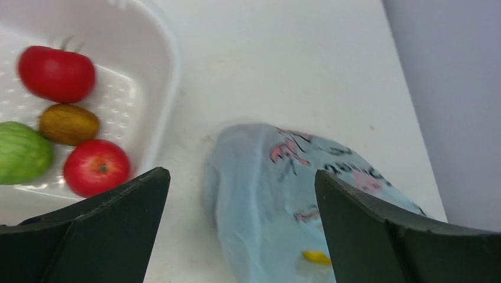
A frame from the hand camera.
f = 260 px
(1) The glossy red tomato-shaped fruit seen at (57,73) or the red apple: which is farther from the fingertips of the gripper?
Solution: the glossy red tomato-shaped fruit
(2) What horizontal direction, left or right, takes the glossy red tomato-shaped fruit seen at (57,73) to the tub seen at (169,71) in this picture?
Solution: right
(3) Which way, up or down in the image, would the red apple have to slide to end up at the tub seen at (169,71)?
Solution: up
